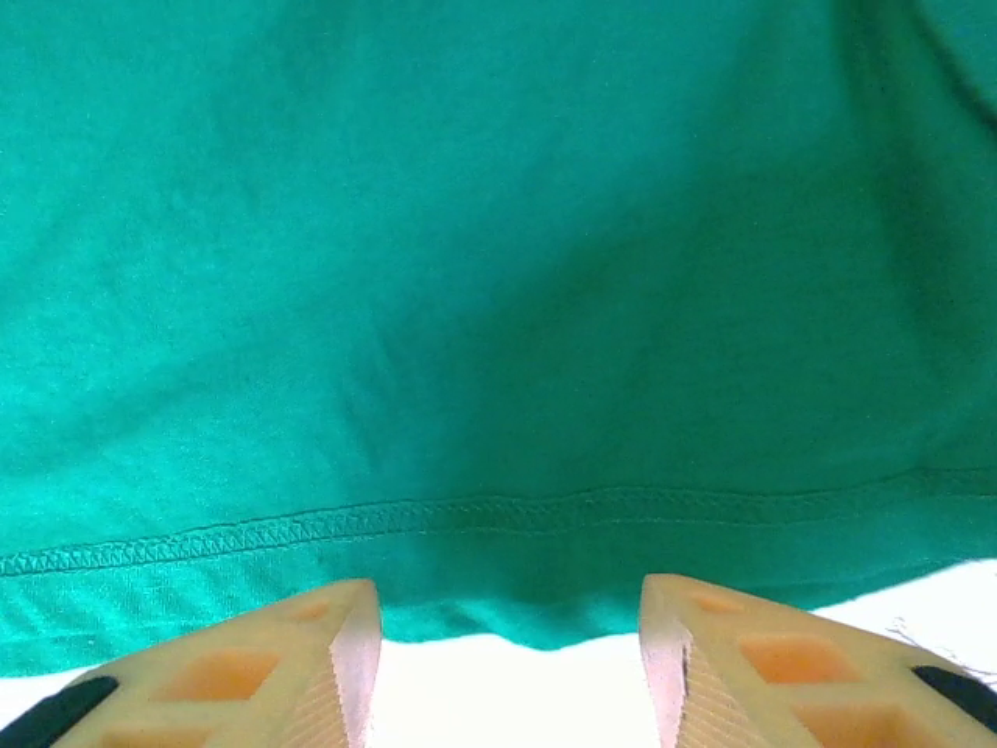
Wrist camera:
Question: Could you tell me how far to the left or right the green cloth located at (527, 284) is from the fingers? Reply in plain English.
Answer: 0.4 centimetres to the right, more or less.

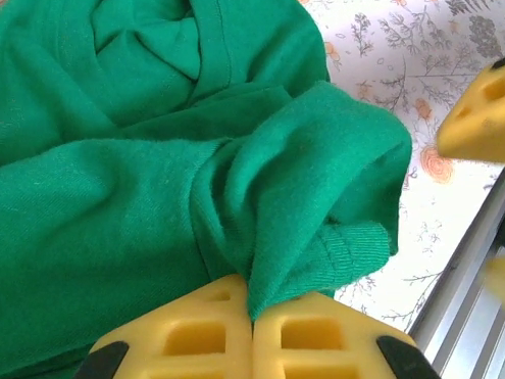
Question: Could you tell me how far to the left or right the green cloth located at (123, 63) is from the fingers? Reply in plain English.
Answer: 6.6 centimetres to the left, more or less.

